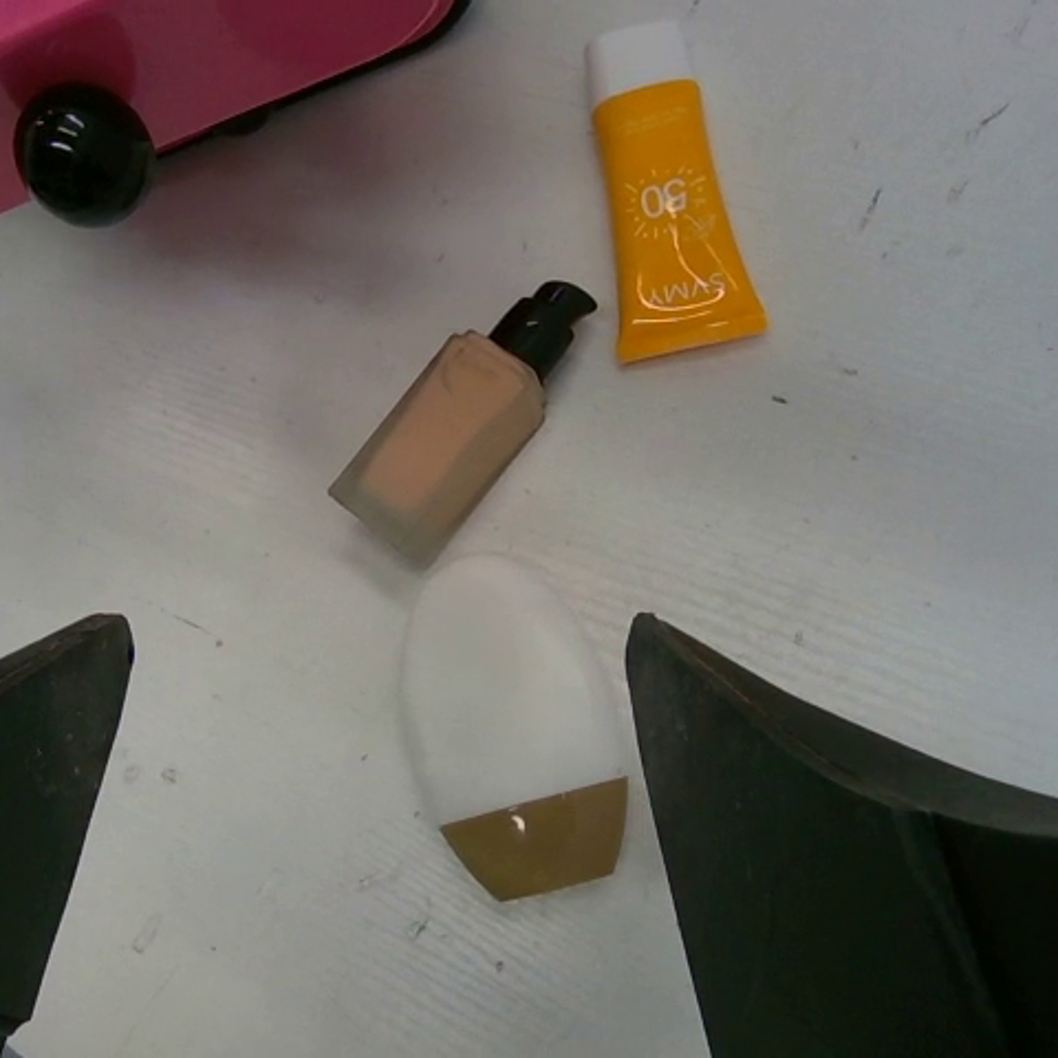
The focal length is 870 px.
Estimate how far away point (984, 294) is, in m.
0.255
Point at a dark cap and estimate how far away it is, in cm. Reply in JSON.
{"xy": [536, 329], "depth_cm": 26.9}
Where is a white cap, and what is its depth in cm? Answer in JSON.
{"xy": [635, 56], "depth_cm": 28.7}
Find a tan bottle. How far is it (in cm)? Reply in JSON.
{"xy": [472, 408], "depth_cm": 26.2}
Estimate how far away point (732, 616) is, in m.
0.256
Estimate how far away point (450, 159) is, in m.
0.319
